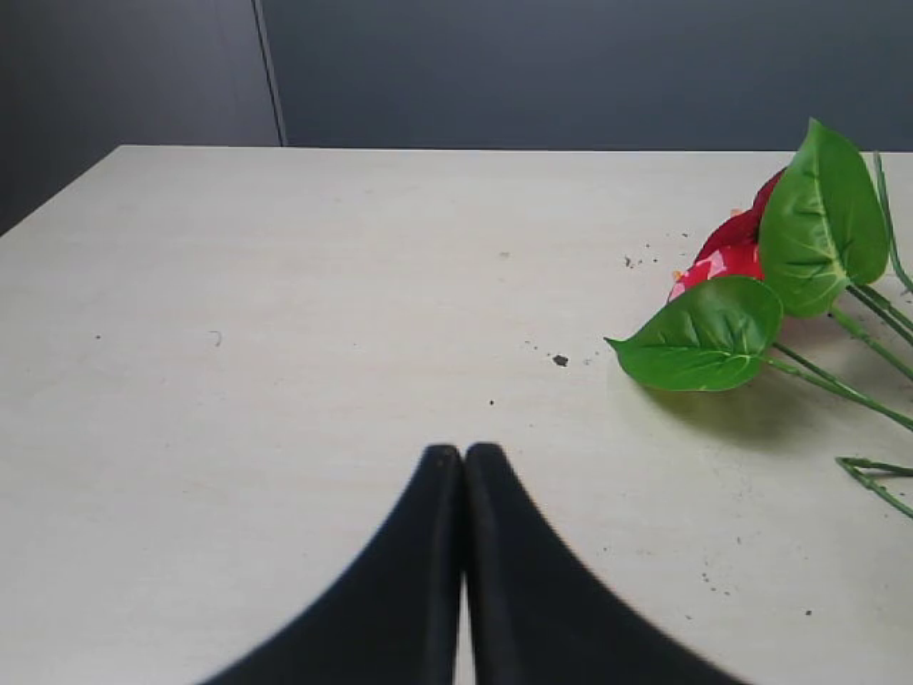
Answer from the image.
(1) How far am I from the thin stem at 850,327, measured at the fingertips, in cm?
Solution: roughly 33.7 cm
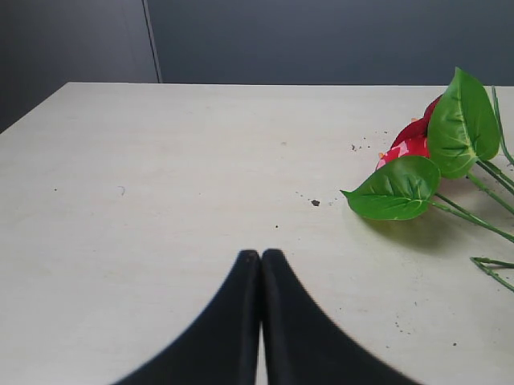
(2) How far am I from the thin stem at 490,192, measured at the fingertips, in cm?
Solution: roughly 33.9 cm
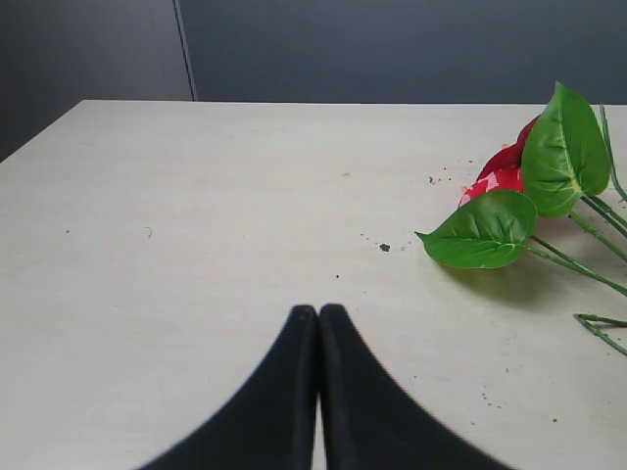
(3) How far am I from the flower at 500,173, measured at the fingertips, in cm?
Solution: roughly 30.8 cm
